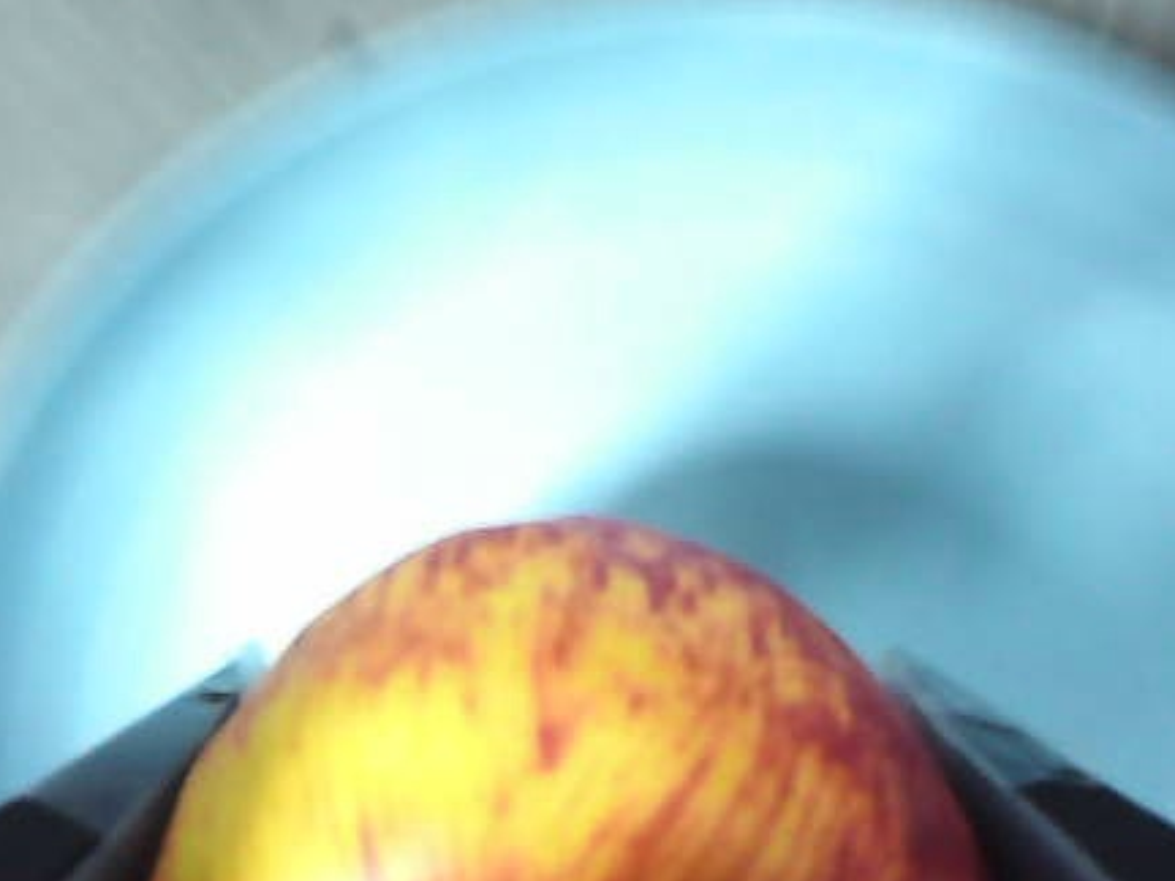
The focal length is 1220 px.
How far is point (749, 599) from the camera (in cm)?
9.5
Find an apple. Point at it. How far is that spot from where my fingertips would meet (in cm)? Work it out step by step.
Where the fingertips would meet: at (572, 687), depth ≈ 13.4 cm
Apple: at (567, 768), depth ≈ 7.9 cm
Forward = object depth - fingertip depth = 7.9 - 13.4 = -5.5 cm
Right of the fingertips ≈ 0.0 cm
Down from the fingertips ≈ -0.5 cm
Straight-line distance = √(forward² + right² + down²) = √((-5.5)² + 0.0² + (-0.5)²) = 5.5 cm
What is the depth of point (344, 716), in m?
0.08
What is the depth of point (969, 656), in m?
0.16
